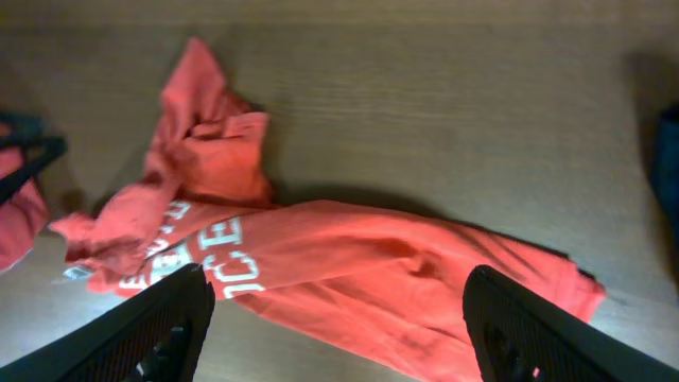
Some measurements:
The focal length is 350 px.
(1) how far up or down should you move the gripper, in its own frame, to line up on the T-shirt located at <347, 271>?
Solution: 16.5 centimeters down
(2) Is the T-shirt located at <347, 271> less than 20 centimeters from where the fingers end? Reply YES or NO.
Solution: NO
